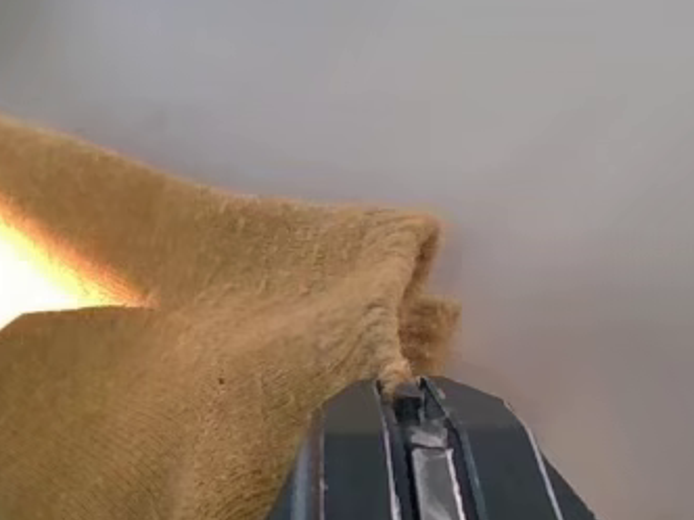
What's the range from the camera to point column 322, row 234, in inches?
Around 5 inches
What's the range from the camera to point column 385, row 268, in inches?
Around 5 inches
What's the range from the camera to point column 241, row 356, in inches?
Around 5 inches
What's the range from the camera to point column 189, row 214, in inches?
Around 6 inches
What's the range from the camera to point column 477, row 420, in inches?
Around 3 inches
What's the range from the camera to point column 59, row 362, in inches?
Around 6 inches
